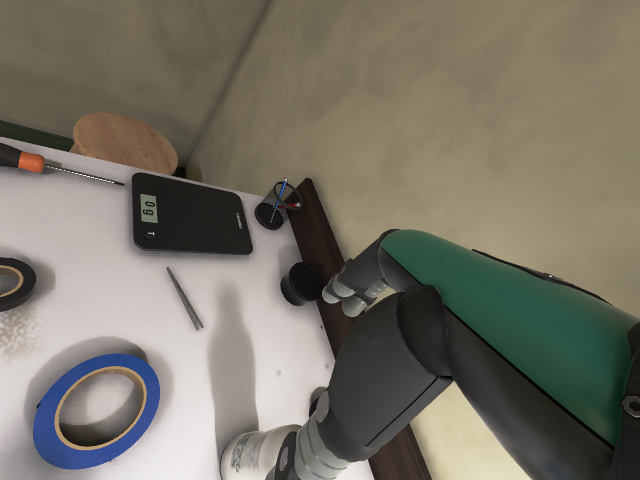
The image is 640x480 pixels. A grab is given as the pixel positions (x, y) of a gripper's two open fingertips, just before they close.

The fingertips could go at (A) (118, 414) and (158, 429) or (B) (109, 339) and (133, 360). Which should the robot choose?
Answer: A

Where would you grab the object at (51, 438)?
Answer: [[58, 369], [86, 393]]

